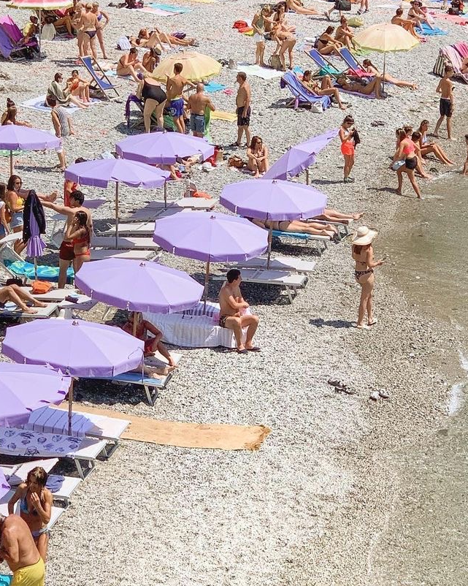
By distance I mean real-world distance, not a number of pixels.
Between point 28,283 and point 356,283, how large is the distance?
14.1 ft

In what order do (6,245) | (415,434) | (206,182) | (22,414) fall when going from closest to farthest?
(22,414) < (415,434) < (6,245) < (206,182)

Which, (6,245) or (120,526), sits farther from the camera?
(6,245)

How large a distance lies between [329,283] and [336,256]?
1114 millimetres

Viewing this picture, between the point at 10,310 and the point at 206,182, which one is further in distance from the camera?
the point at 206,182

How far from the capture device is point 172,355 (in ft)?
51.9

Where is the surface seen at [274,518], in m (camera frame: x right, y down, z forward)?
(0.37, 2.02, 13.10)

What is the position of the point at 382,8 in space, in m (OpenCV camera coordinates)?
(3.56, -6.80, 34.55)

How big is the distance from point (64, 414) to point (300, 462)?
7.61 ft

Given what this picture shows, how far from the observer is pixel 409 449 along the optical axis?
1471 centimetres

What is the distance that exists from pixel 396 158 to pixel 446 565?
11485 millimetres

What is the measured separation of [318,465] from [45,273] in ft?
17.0

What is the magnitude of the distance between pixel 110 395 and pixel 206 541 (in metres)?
2.91

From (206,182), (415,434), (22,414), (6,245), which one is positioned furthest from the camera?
(206,182)

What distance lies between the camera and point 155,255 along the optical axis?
60.7ft

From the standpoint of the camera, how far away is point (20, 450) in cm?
1338

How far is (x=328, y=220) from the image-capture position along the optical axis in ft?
68.0

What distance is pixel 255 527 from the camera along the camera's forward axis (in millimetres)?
12907

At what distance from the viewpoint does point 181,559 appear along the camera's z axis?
1226cm

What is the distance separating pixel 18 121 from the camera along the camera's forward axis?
2239cm

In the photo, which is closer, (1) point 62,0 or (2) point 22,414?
(2) point 22,414

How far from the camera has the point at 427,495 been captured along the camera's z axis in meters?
13.9

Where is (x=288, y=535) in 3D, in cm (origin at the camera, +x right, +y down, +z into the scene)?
(48, 213, 1288)
